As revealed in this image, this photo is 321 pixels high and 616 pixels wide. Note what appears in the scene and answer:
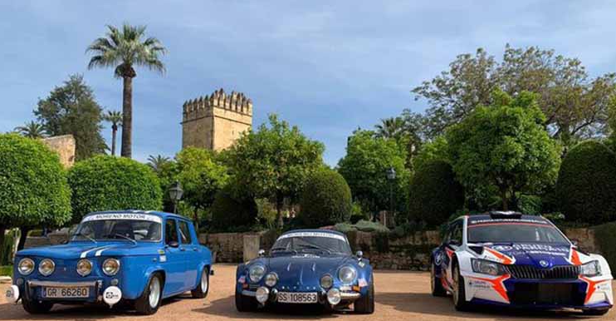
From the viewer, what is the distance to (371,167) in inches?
1406

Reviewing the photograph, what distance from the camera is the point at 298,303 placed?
7.38 meters

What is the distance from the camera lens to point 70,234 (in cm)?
911

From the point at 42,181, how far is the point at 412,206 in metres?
13.1

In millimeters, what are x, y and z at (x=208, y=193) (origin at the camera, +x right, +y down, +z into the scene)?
(-7436, 2459, 42511)

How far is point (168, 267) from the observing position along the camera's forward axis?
8.51 metres

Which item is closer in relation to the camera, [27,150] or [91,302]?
[91,302]

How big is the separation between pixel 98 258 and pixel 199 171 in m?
38.1

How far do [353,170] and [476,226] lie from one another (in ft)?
88.7

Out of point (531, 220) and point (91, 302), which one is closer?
point (91, 302)

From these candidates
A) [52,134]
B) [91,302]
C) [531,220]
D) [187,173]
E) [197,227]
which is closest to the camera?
[91,302]

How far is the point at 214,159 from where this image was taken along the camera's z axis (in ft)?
187

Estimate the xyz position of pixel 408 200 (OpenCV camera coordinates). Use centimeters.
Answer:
(411, 165, 2329)

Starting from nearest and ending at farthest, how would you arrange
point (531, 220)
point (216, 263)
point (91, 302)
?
point (91, 302) → point (531, 220) → point (216, 263)

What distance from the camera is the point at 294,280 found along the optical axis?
24.6ft

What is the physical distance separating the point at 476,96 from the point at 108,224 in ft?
98.5

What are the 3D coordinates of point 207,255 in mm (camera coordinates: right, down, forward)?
(-1932, 1837, 10956)

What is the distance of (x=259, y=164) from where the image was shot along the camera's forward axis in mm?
29316

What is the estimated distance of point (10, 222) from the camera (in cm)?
1756

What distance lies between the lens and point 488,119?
68.5ft

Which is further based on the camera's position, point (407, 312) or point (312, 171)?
point (312, 171)

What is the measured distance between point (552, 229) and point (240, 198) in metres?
21.8

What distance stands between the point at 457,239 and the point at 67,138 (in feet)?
99.0
